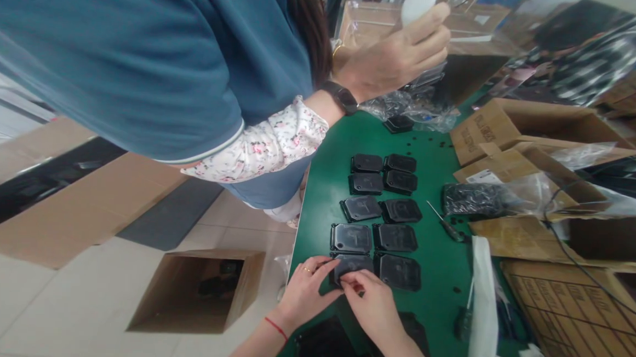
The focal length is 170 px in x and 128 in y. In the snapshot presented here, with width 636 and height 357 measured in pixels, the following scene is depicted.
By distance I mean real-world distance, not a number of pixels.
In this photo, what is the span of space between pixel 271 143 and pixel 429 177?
583 mm

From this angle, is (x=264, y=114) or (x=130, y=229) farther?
(x=130, y=229)

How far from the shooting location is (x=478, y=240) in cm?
44.9

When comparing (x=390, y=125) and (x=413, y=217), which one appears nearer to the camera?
(x=413, y=217)

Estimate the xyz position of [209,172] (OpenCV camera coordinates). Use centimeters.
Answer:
(-11.9, -0.9, 18.6)

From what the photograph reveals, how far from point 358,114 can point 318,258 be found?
28.13 inches

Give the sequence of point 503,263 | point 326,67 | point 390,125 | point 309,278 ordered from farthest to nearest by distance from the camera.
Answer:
point 390,125
point 503,263
point 309,278
point 326,67

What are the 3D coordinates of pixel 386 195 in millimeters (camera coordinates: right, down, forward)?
(205, 69, 529)

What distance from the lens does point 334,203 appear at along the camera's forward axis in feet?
1.66

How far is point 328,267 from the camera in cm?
35.7

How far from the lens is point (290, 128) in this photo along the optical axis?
0.679 feet

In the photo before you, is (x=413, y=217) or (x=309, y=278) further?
(x=413, y=217)

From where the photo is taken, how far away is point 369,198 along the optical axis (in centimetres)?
48.1

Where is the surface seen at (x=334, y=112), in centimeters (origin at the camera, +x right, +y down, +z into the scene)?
(2.1, -11.6, 22.8)

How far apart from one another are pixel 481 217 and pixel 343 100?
1.793 ft

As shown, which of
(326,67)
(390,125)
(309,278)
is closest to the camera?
(326,67)

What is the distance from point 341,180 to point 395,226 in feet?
0.73

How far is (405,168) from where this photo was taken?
558mm

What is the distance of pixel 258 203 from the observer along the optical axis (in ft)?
1.59

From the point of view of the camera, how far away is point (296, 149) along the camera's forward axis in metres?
0.22

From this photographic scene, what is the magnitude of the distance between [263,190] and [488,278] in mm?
578

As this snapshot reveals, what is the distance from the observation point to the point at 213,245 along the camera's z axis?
45.51 inches

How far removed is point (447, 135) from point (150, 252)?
1.61 meters
